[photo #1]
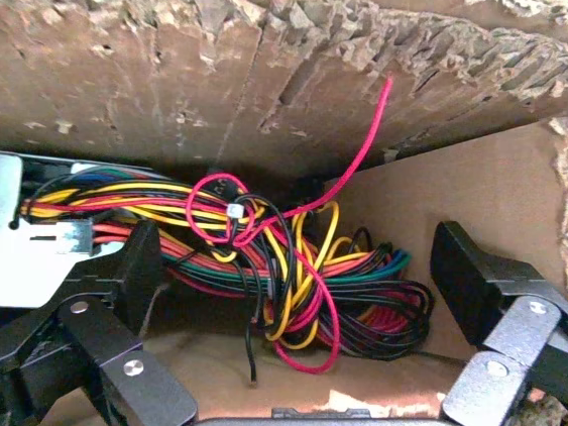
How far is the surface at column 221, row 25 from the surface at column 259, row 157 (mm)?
109 millimeters
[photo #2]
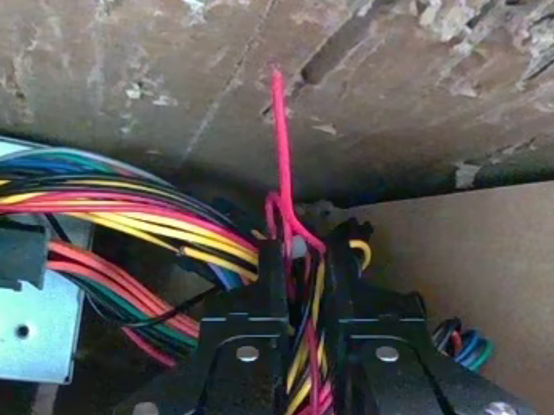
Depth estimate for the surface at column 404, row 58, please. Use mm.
126 millimeters
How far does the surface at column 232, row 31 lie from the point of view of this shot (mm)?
123 millimeters
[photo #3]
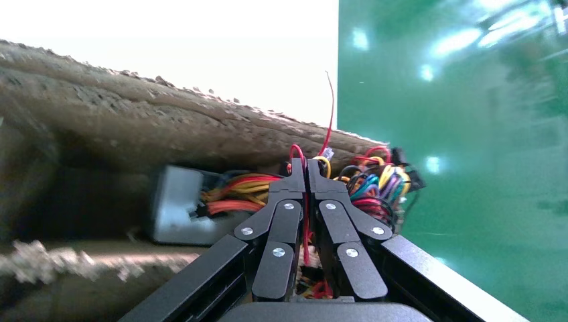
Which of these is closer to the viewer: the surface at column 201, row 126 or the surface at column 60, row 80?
the surface at column 60, row 80
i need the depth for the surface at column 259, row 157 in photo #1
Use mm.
209 millimeters
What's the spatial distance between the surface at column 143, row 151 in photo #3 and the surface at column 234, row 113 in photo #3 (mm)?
131 millimeters
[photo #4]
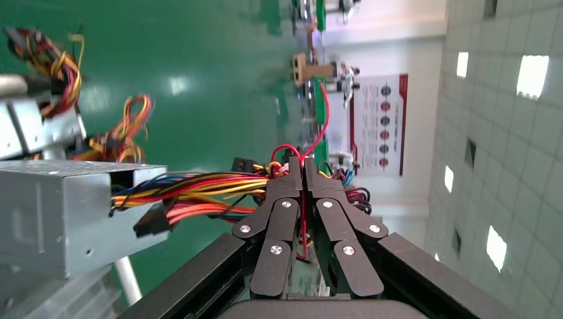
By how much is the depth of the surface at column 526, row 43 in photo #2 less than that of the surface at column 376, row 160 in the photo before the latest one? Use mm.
127 millimeters
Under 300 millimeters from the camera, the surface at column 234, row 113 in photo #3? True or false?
true
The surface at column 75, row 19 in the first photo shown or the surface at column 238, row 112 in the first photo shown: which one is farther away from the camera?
the surface at column 238, row 112 in the first photo shown
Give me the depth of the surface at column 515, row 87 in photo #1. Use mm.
127 millimeters
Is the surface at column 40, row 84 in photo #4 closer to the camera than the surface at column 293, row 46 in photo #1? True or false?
false
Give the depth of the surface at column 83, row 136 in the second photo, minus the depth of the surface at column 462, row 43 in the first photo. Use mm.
94 millimeters
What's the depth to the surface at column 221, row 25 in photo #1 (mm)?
102 millimeters
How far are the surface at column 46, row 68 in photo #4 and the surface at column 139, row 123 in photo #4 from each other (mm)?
139 millimeters
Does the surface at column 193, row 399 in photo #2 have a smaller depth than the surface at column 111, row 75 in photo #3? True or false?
true
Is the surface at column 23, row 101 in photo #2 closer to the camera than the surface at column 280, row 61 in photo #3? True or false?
true
